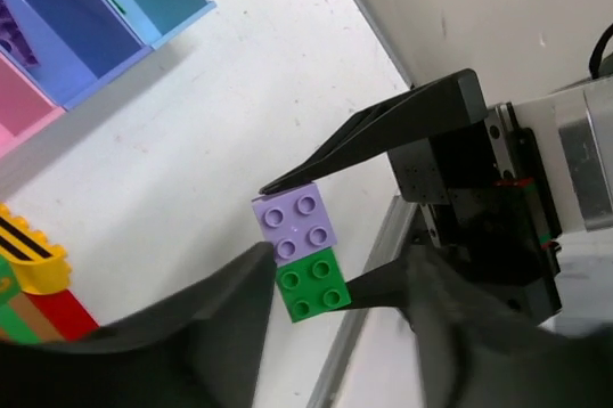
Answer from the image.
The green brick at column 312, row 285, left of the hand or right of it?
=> Should be left.
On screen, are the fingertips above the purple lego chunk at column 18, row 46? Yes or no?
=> No.
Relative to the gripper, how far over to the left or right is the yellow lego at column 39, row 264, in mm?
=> Best guess: 170 mm to the left.
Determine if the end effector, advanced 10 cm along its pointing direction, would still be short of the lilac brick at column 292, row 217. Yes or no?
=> No.
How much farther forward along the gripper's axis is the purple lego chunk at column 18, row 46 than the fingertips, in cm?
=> 17.7 cm forward.
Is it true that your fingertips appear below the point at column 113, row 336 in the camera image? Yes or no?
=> No.
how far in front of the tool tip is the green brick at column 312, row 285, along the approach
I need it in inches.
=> 1.1 in.
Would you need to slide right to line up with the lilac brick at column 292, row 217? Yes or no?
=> No.
